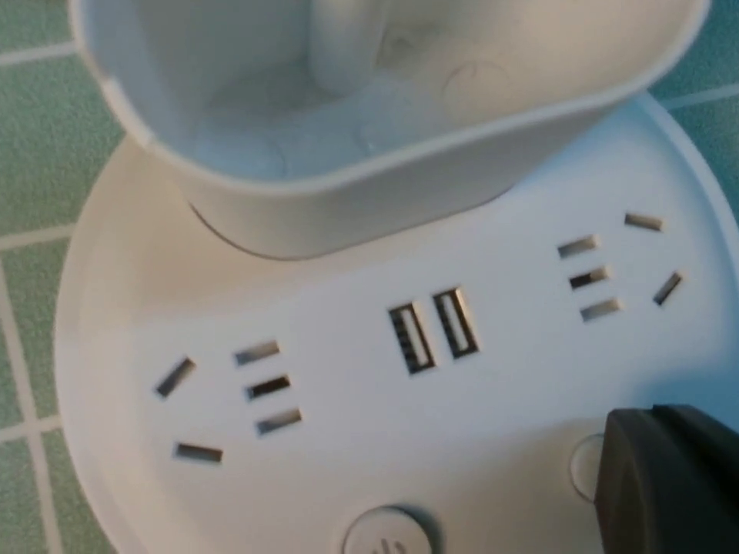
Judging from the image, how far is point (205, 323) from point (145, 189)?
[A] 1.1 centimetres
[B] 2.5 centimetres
B
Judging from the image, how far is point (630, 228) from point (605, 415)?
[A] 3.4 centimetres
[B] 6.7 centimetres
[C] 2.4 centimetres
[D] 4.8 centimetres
A
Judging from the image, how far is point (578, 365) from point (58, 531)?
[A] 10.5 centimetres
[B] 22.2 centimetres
A
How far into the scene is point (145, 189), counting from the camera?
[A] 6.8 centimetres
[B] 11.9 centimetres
B
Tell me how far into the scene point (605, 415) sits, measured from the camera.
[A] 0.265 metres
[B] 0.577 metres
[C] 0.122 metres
C
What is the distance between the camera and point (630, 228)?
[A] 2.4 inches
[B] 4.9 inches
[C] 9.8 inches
B
